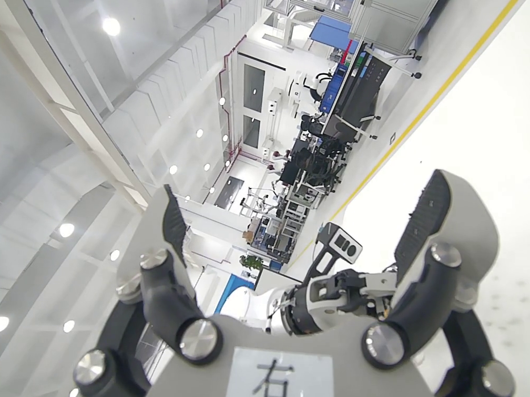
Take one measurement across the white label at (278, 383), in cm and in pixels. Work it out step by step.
Actual size ≈ 2.4 cm
Endpoints: (229, 378), (333, 389)
Size in the image = √((333 − 229)² + (389 − 378)²) = 105 px
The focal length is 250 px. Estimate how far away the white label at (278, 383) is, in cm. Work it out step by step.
Depth = focal length × actual size / size in the image = 250 × 2.4 / 105 = 5.7 cm
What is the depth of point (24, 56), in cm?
222.6
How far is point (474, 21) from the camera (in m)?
1.93
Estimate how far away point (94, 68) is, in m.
3.39
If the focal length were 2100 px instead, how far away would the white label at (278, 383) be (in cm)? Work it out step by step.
Depth = focal length × actual size / size in the image = 2100 × 2.4 / 105 = 48.0 cm
